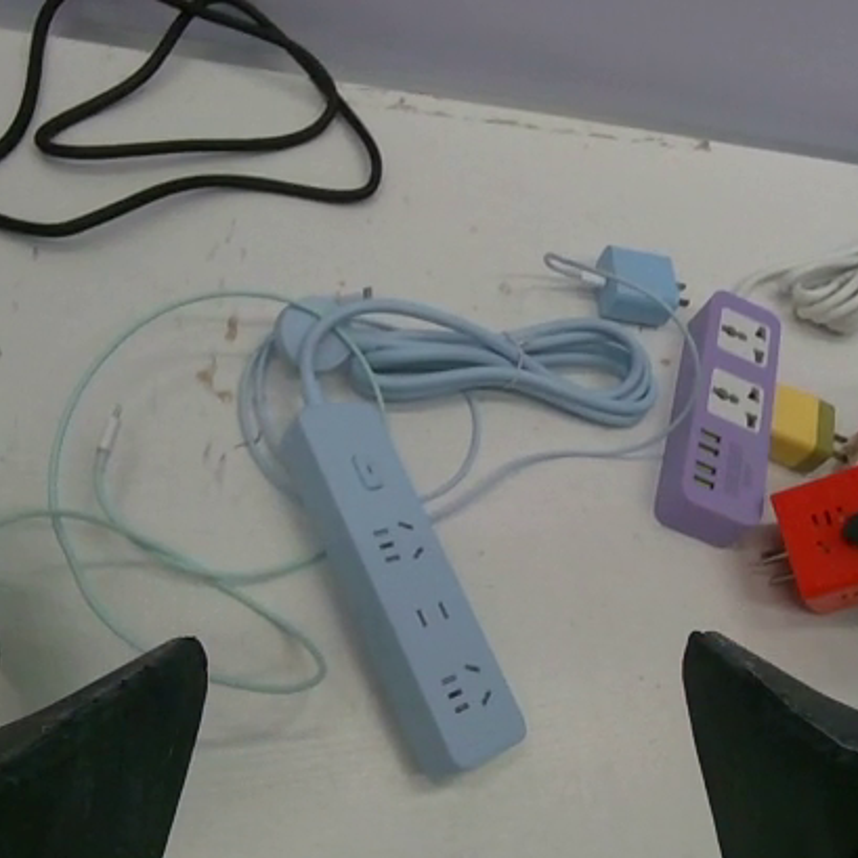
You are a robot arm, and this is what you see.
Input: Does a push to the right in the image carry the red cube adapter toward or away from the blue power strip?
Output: away from
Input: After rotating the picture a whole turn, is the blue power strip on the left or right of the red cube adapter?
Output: left
